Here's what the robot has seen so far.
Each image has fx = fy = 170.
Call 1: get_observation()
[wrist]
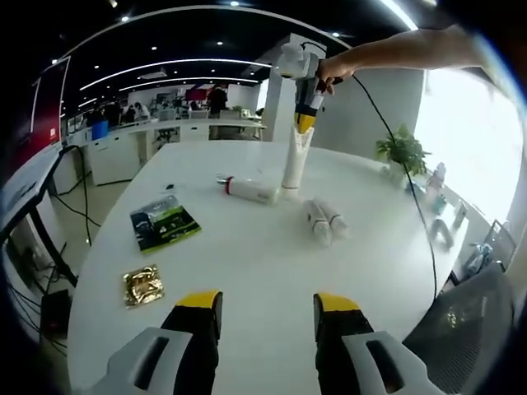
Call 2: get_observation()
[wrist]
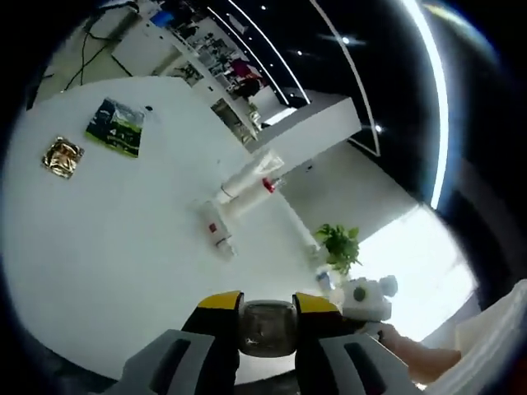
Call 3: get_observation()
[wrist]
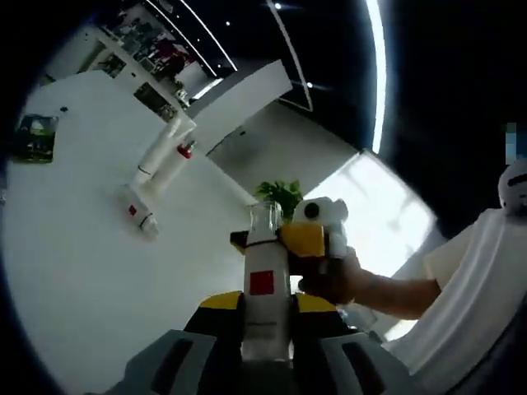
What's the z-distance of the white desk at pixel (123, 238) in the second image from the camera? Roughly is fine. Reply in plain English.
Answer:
Maybe 156 mm.
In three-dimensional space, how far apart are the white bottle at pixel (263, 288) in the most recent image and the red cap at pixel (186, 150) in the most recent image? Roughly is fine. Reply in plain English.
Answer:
I'd say 361 mm.
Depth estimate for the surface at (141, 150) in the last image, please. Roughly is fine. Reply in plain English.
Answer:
I'd say 411 mm.
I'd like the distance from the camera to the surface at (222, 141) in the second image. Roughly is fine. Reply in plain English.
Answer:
Close to 727 mm.
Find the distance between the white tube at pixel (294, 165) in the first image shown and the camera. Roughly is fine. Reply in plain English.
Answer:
The depth is 383 mm.
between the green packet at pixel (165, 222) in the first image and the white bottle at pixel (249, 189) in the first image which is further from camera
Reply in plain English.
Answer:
The white bottle, it's more distant.
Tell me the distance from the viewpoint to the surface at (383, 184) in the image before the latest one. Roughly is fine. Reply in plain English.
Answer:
Somewhere near 2611 mm.
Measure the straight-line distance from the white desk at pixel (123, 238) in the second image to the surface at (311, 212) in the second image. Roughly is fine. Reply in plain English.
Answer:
The distance is about 3047 mm.
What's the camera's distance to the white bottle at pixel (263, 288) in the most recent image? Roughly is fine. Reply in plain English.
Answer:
Somewhere near 97 mm.
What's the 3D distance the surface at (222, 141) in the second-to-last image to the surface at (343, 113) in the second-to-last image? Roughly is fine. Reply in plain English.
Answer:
Roughly 2602 mm.
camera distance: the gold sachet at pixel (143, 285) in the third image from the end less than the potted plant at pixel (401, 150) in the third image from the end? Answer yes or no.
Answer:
yes
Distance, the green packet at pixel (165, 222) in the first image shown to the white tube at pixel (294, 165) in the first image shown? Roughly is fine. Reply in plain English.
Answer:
Around 301 mm, point to point.
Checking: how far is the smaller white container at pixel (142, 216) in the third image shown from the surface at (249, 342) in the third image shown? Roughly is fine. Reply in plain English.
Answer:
279 mm
